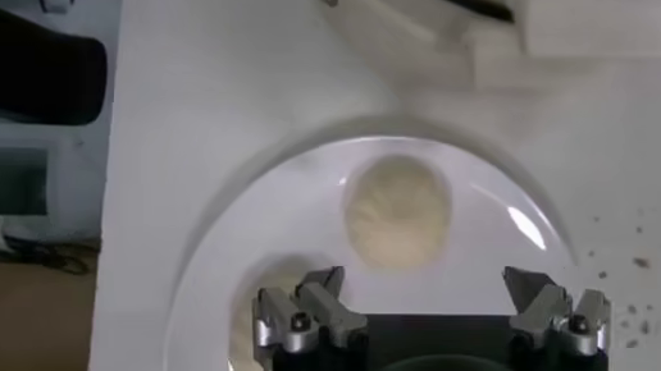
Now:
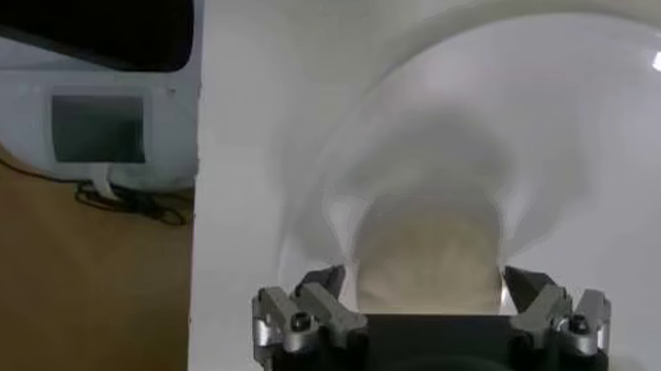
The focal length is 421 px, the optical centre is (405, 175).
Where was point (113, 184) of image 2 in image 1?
[8, 237]
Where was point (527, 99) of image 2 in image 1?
[361, 195]
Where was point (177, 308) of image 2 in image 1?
[75, 362]
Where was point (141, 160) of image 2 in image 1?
[42, 212]
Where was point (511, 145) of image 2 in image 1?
[351, 228]
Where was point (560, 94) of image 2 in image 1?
[385, 191]
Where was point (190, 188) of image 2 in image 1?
[95, 239]
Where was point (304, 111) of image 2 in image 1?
[191, 202]
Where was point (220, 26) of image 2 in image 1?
[123, 134]
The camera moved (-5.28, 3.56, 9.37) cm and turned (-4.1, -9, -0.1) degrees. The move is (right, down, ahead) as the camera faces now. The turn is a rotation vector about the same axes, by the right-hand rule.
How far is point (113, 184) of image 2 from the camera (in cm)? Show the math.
Match in image 1: (8, 237)
Lens distortion: small
Without the rotation = (8, 237) rotated by (4.1, 9, 0.1) degrees = (120, 200)
Parallax in y = 200 - 184 = 16 px
Pixels from centre = 200 - 175 = 25 px
Depth = (focal length * move down - pixels from centre * move ahead) / parallax = (421 * 3.56 - 25 * 9.37) / 16 = (1498.76 - 234.25) / 16 = 1264.51 / 16 = 79.0 cm
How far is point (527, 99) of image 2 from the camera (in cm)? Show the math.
Match in image 1: (361, 195)
Lens distortion: small
Without the rotation = (361, 195) rotated by (4.1, 9, 0.1) degrees = (427, 165)
Parallax in x = 427 - 527 = -100 px
Pixels from centre = 427 - 405 = 22 px
Depth = (focal length * move right - pixels from centre * move ahead) / parallax = (421 * (-5.28) - 22 * 9.37) / (-100) = (-2222.88 - 206.14) / (-100) = -2429.02 / (-100) = 24.3 cm
